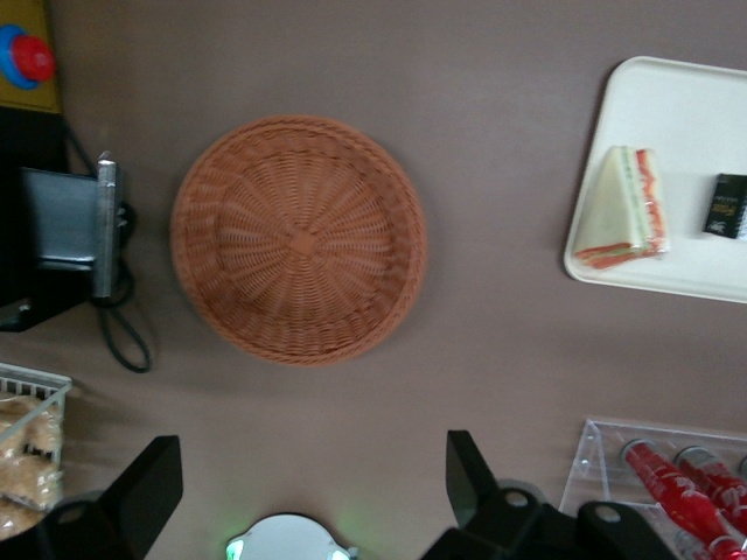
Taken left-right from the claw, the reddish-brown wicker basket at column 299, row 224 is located 8.2 centimetres to the left.
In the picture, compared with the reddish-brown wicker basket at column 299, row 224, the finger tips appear lower.
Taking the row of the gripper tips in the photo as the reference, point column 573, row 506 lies below it.
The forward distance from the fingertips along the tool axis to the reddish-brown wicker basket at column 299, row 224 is 41.6 centimetres.
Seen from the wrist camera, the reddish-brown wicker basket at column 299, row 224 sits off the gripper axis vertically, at 6.1 centimetres up.
